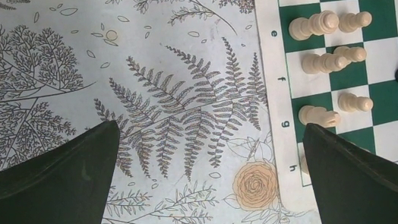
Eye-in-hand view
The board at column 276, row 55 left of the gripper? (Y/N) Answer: N.
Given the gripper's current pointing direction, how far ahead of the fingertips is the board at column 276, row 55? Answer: Approx. 0.11 m.
